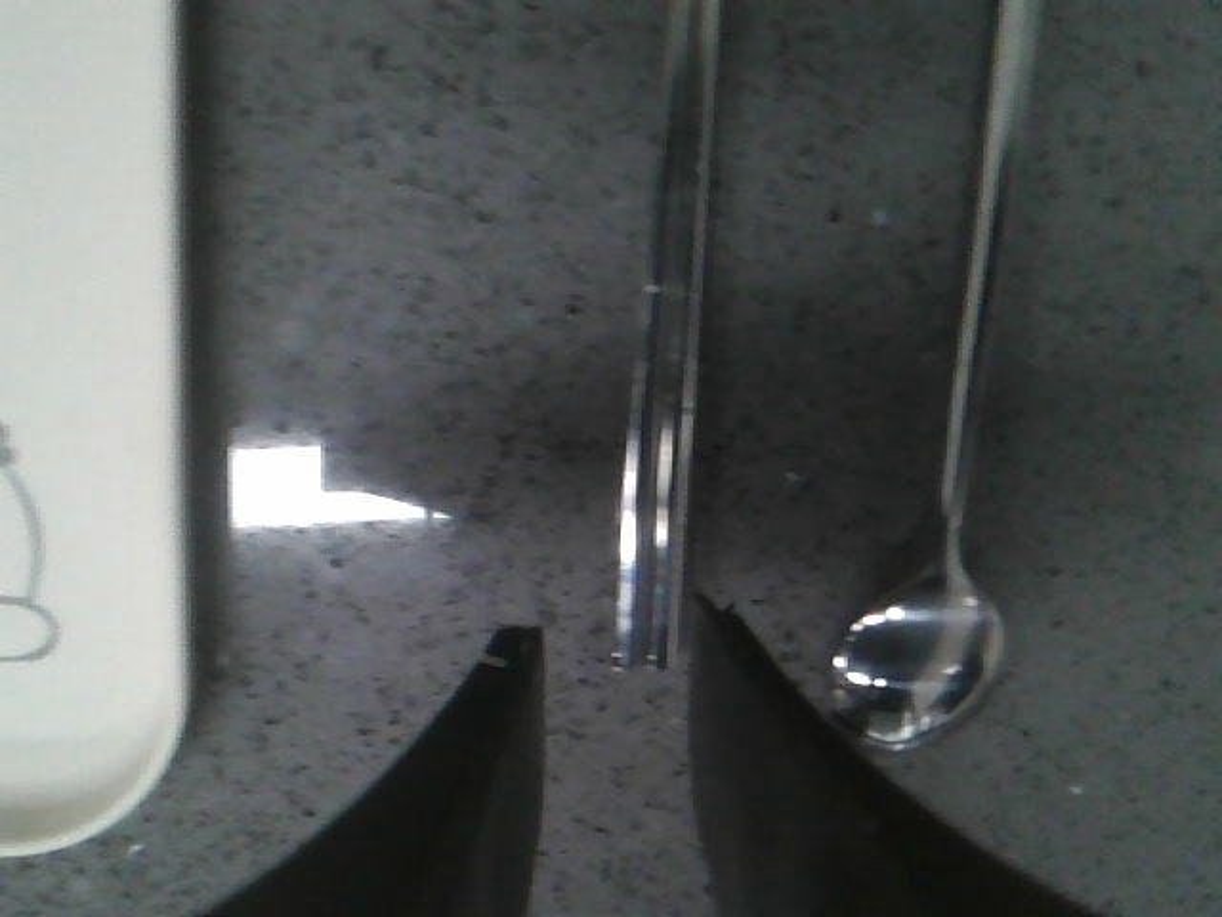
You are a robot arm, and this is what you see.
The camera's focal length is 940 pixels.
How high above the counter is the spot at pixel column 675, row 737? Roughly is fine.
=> about 0 inches
